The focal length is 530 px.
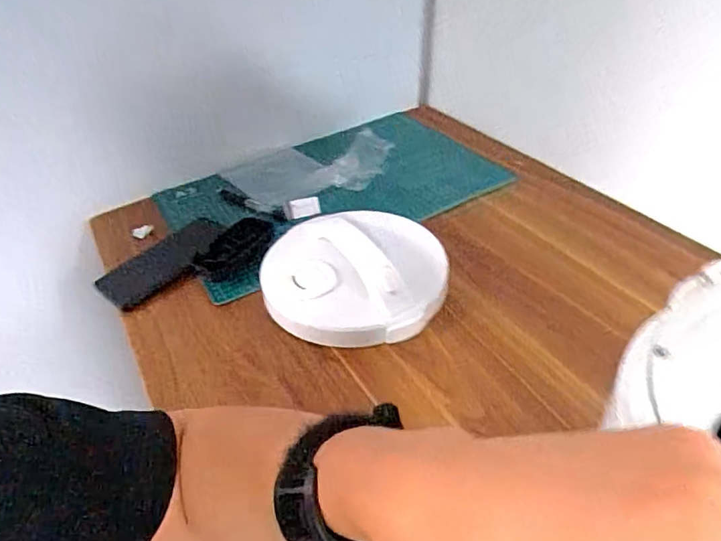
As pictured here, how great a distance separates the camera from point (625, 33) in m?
0.988

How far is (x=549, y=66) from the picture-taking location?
1013 millimetres

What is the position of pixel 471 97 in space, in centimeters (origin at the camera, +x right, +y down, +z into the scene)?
(23.1, -36.0, 111.1)

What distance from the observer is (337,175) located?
0.777 meters

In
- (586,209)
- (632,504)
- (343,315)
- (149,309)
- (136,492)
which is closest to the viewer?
(632,504)

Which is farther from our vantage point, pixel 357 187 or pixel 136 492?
pixel 357 187

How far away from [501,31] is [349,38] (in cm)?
36.7

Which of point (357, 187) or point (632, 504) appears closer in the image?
point (632, 504)

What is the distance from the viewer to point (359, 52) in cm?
70.4

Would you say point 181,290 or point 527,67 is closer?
point 181,290

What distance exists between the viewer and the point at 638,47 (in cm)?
101.2

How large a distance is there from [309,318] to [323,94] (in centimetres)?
46.8

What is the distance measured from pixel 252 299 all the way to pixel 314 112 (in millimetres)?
466

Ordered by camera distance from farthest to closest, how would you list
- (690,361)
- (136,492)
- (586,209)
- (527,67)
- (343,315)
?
(527,67) → (586,209) → (343,315) → (136,492) → (690,361)

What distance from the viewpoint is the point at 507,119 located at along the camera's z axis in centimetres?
113.6

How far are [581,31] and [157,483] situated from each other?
98.2 centimetres

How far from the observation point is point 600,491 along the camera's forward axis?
13.6cm

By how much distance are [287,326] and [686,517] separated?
44.1 cm

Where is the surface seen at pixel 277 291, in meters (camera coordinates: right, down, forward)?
(-0.088, 0.022, 0.558)

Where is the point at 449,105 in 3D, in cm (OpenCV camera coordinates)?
(19.2, -35.7, 115.6)

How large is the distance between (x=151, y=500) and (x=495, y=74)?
0.941 metres

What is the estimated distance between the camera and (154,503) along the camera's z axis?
0.337 meters

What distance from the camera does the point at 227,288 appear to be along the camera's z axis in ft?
1.976
